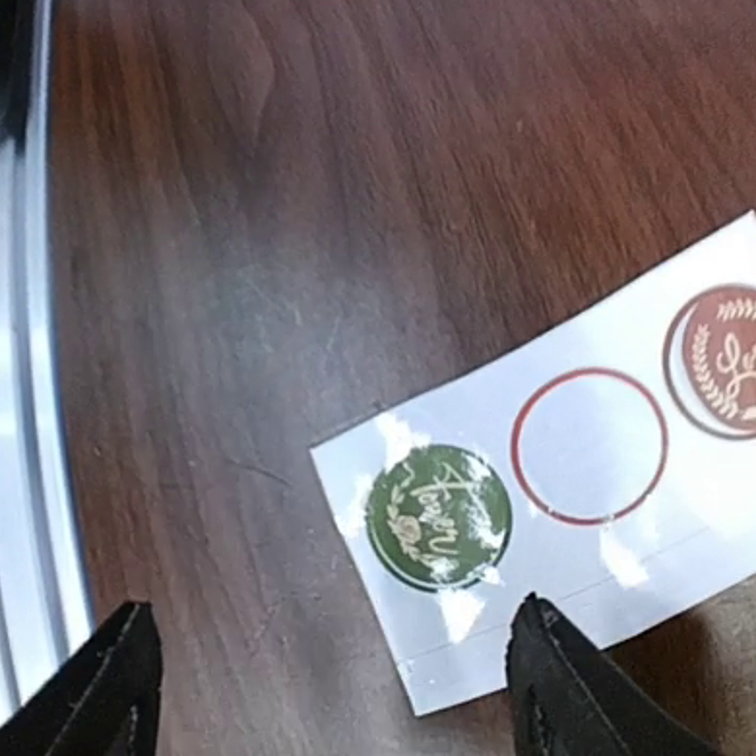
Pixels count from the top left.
Operator: After an up-down flip of the picture, where would the brown seal at (733, 351) sit relative to the green seal at (437, 506): left or right?
Robot: Right
Operator: If a vertical crop line were drawn between the brown seal at (733, 351) and the green seal at (437, 506), which side, right or left, should you keep to retain the brown seal at (733, 351)?
Robot: Right
